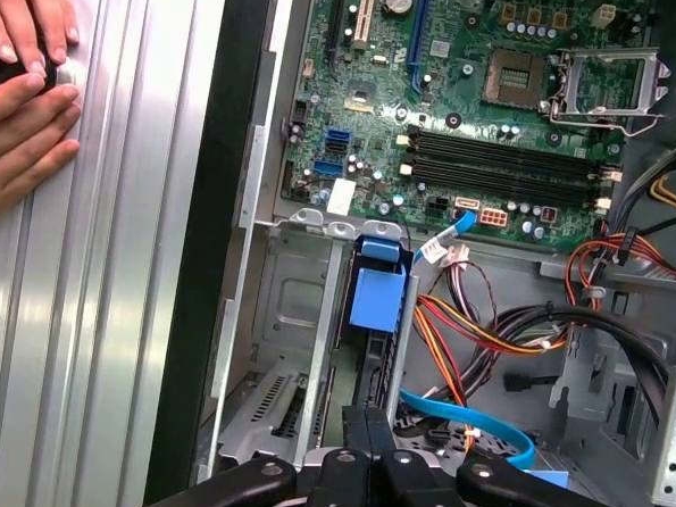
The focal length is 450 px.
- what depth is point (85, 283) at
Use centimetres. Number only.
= 37.7
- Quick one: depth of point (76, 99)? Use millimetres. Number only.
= 370
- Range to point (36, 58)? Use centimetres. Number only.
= 33.1
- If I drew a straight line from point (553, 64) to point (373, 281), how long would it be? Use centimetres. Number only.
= 24.4
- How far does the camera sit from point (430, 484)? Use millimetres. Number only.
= 98
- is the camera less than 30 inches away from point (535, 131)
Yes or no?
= Yes
